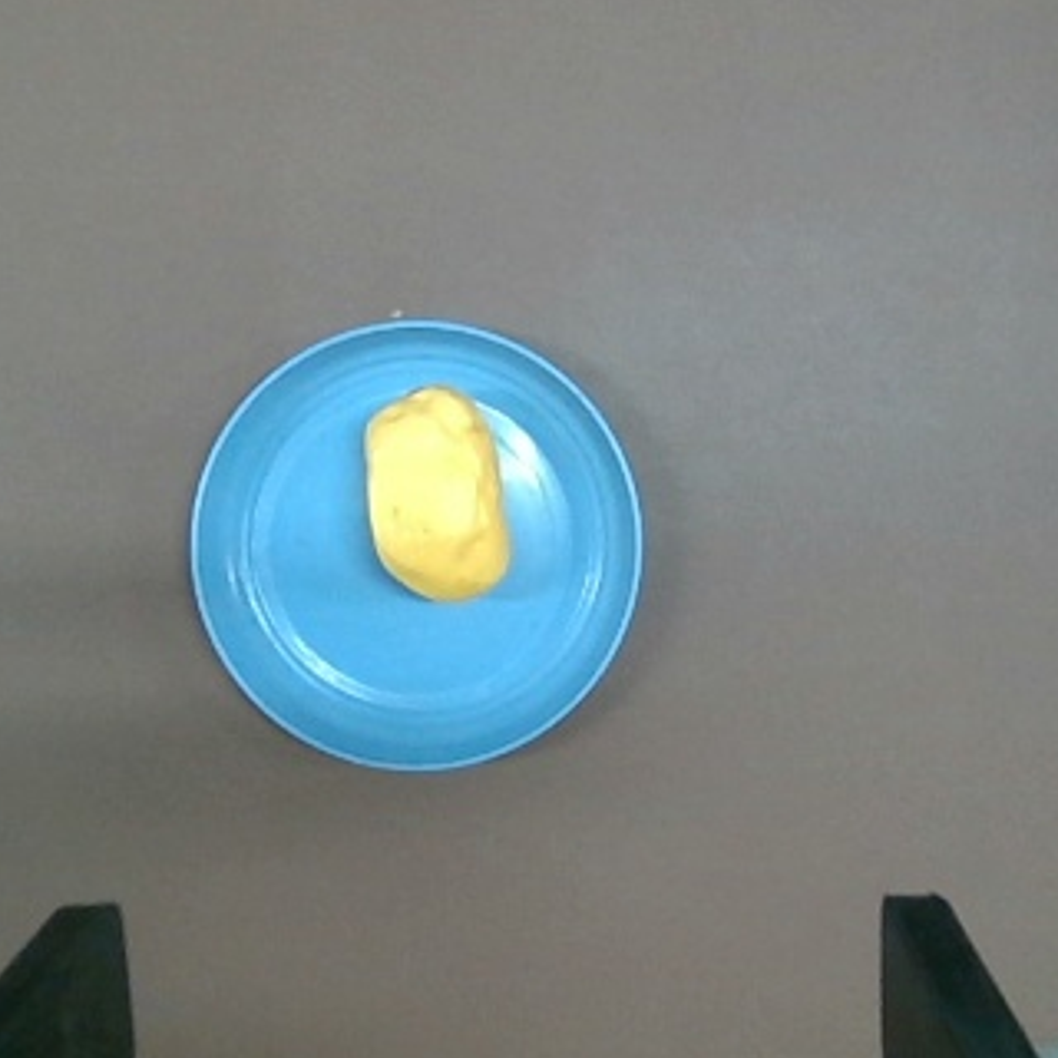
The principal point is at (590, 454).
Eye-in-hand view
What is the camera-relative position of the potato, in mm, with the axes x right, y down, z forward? (-66, 16, 536)
